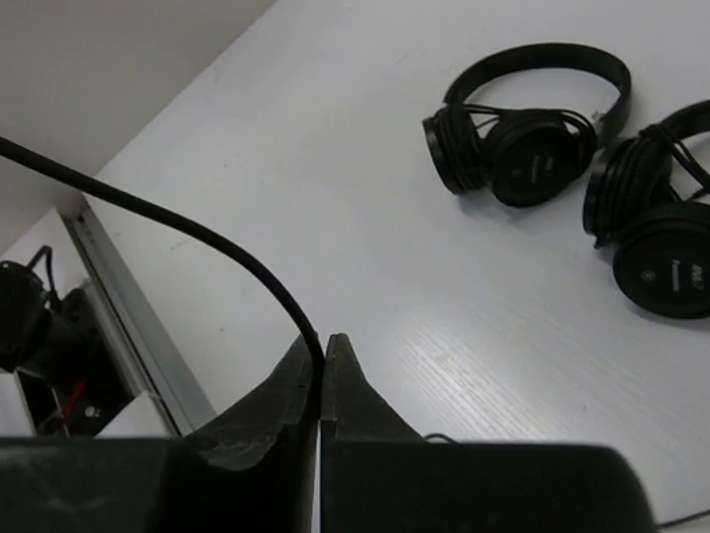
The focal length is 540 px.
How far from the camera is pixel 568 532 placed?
3.0 centimetres

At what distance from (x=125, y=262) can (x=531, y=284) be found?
0.451m

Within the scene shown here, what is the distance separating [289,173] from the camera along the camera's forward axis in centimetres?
56.1

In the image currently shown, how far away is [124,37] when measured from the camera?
2.258 ft

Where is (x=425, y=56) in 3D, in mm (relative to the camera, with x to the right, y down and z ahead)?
(73, -219, 565)

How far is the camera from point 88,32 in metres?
0.662

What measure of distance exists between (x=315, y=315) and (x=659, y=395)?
253mm

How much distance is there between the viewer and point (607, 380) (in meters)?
0.327

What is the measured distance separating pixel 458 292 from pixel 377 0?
1.425 ft

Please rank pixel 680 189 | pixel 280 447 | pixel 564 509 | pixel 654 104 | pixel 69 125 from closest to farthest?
pixel 564 509 < pixel 280 447 < pixel 680 189 < pixel 654 104 < pixel 69 125

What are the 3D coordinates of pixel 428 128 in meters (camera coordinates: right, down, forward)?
(0.056, -0.106, 0.417)

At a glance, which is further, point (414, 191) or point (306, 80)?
point (306, 80)

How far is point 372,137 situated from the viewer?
53.4 centimetres

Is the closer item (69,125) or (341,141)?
(341,141)

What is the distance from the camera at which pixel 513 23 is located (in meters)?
0.531

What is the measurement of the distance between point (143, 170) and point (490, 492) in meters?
0.736

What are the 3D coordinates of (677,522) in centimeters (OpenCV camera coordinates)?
(16.8, 13.3, 27.7)

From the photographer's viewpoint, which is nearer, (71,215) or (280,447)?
(280,447)

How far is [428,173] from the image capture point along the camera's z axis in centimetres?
47.7

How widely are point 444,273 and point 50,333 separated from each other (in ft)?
1.195

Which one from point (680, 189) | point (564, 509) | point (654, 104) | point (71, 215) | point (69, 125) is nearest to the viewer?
point (564, 509)

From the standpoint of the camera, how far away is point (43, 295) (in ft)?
1.549

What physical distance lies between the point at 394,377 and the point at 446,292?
75 mm
